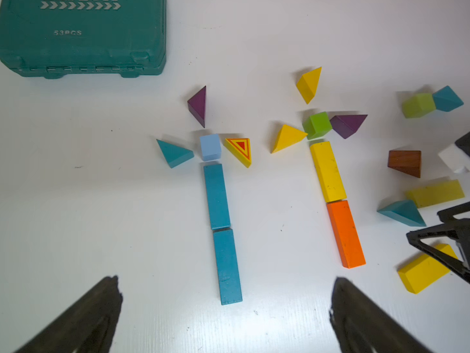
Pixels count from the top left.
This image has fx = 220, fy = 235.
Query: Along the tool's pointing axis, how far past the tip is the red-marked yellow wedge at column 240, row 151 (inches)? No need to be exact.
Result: about 9 in
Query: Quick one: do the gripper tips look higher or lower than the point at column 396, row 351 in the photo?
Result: higher
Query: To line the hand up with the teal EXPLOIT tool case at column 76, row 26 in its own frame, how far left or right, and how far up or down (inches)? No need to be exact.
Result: 9 in left, then 5 in up
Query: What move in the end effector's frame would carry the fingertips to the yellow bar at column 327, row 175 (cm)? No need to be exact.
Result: 16 cm right, then 8 cm down, then 24 cm forward
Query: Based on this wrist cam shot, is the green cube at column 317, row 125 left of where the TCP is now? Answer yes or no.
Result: no
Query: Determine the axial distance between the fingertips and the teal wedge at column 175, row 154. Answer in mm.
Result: about 229 mm
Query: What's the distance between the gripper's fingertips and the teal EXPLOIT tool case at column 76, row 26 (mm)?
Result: about 410 mm
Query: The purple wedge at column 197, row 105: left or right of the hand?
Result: left
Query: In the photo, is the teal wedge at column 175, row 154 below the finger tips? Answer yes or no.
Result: no
